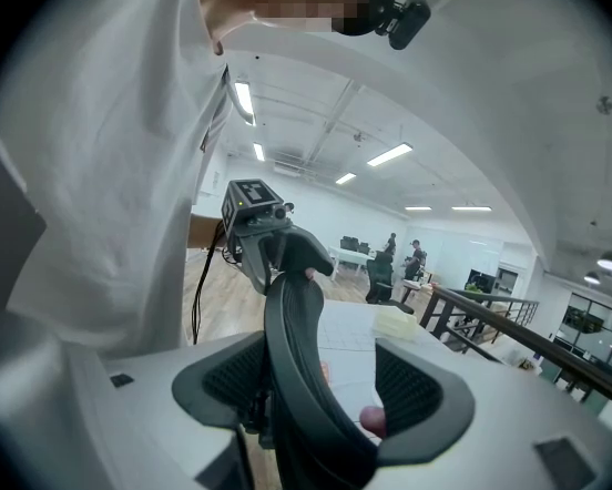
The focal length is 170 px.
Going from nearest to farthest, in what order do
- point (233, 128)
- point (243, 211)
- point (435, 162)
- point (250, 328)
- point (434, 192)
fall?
point (243, 211), point (250, 328), point (435, 162), point (233, 128), point (434, 192)

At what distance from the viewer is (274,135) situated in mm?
4232

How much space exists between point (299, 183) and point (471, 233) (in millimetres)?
5755

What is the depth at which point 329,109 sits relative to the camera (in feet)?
8.899

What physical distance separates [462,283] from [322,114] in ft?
18.501

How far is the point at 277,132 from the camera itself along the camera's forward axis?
13.235 ft

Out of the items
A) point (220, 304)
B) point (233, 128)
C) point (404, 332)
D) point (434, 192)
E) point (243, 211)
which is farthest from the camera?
point (434, 192)

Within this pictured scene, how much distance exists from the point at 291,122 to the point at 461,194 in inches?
214.31

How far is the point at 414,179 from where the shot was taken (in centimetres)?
448.3

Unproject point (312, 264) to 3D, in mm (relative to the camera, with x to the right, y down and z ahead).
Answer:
(8, 27, 230)

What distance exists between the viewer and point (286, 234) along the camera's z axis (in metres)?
0.236

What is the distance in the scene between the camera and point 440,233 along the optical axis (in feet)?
15.098

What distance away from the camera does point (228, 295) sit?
2267 mm

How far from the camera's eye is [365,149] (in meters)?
3.897

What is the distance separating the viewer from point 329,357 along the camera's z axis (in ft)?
1.850

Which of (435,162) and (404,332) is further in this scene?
(435,162)

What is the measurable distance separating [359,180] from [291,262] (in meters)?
6.210

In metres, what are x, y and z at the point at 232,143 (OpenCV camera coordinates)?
(-2.417, -3.305, 4.880)

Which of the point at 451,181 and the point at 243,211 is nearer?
the point at 243,211

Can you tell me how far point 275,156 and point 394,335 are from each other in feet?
19.563

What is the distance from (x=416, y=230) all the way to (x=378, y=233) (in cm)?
146.3

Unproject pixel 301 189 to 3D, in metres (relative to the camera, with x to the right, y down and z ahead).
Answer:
(-0.185, -1.938, 5.693)

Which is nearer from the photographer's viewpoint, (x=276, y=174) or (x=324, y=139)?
(x=324, y=139)
